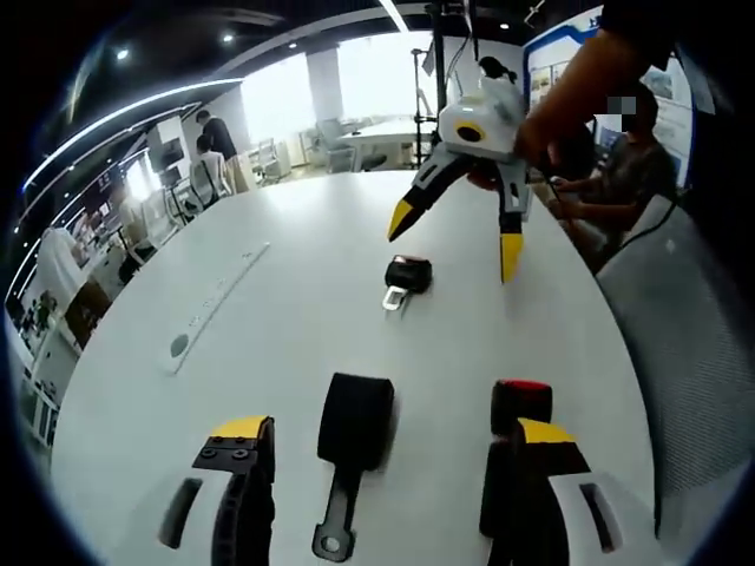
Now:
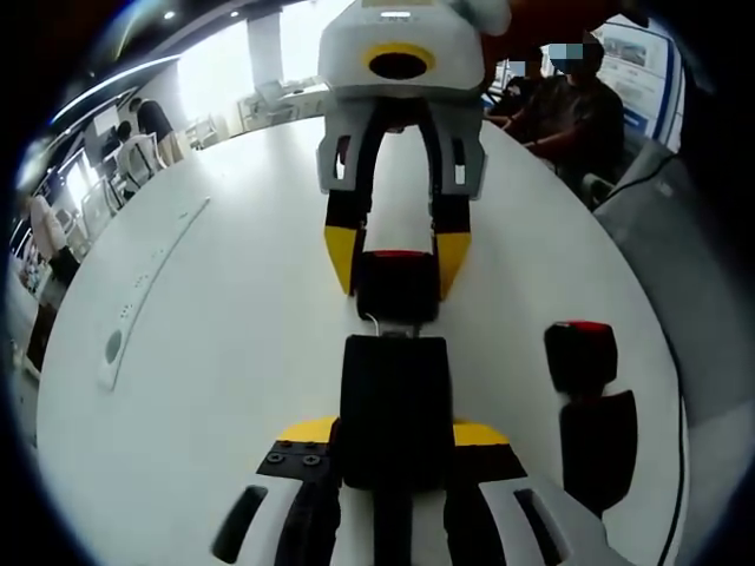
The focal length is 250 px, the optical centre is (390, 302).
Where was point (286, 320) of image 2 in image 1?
[320, 349]
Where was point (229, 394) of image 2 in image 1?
[272, 392]
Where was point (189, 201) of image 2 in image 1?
[251, 241]
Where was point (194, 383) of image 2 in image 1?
[247, 381]
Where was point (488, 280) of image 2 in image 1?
[473, 337]
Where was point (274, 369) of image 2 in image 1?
[306, 380]
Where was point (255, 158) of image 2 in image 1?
[311, 208]
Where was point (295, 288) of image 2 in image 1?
[330, 328]
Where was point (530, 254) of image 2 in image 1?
[518, 316]
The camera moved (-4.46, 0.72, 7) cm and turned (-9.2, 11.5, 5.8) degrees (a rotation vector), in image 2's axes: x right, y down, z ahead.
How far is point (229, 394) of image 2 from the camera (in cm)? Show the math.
Match in image 1: (272, 392)
Lens distortion: too large to triangulate
Depth ≈ 13.6 cm
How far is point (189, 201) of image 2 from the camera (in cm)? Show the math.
Match in image 1: (251, 241)
Lens distortion: too large to triangulate
Depth ≈ 30.7 cm
